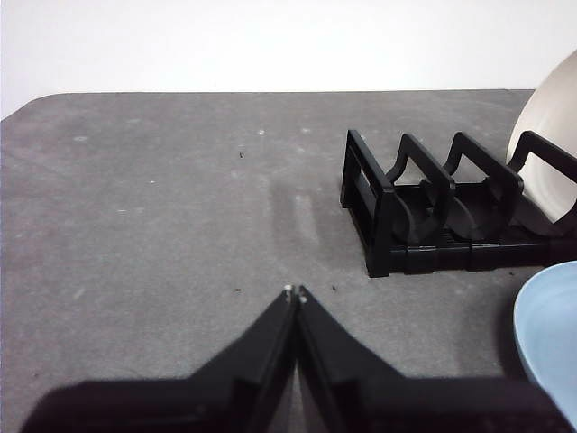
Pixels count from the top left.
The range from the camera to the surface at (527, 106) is 0.424 m.
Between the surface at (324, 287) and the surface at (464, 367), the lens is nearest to the surface at (464, 367).
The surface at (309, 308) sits 0.112 m from the camera.
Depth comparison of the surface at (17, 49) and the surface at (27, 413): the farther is the surface at (17, 49).
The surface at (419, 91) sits 0.773 m from the camera.
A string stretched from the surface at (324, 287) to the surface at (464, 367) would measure 0.108 m.
